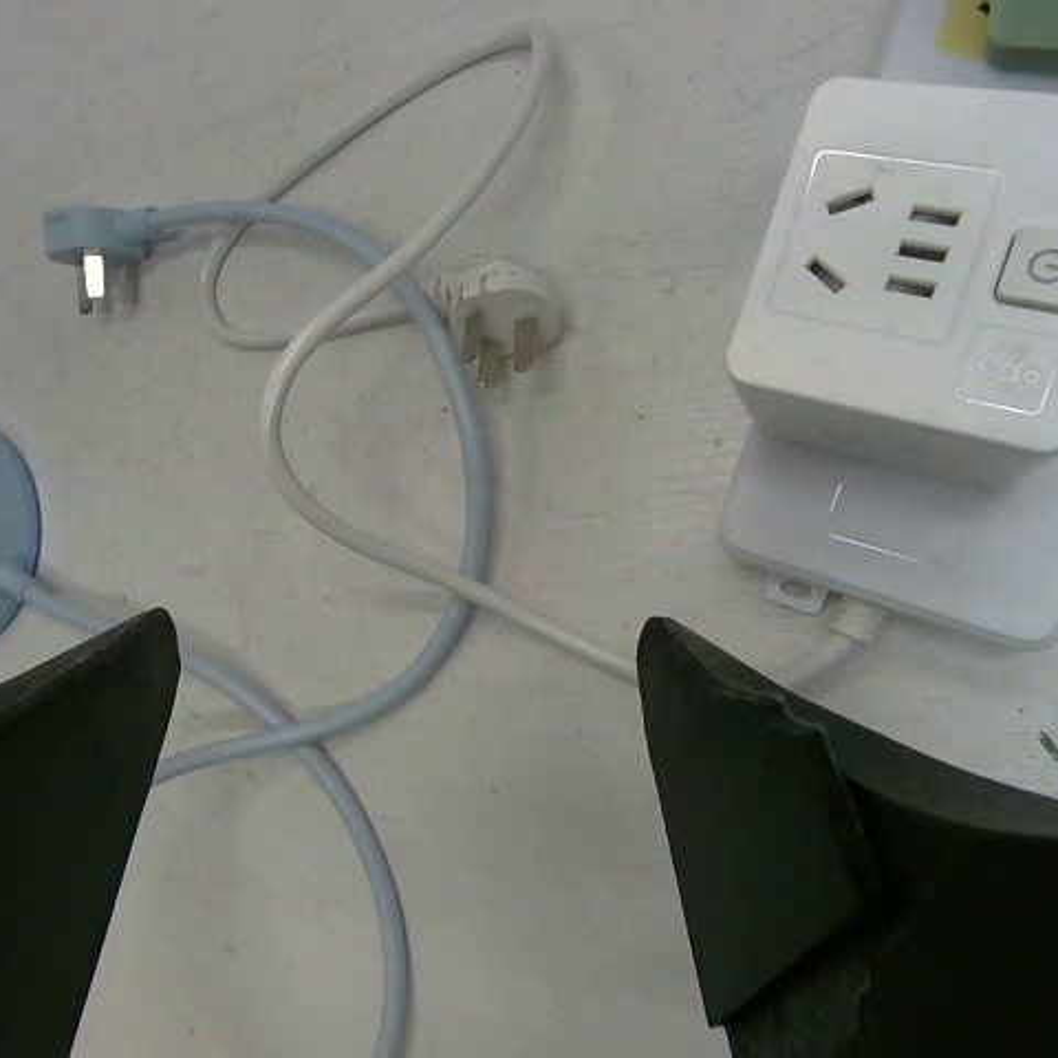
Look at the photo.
Not the length, the width: how wide is the plug near column 501, row 309? Tell me briefly. Close to 3.2 cm.
Could you estimate how far the white power strip near column 992, row 563 is from the camera? Answer in a sentence. It's roughly 19.1 cm from the lens.
Range to the plug near column 501, row 309? Answer in a sentence. It's 25.6 cm away.
The plug near column 501, row 309 and the white power strip near column 992, row 563: distance? Tell me briefly. Estimated: 14.4 cm.
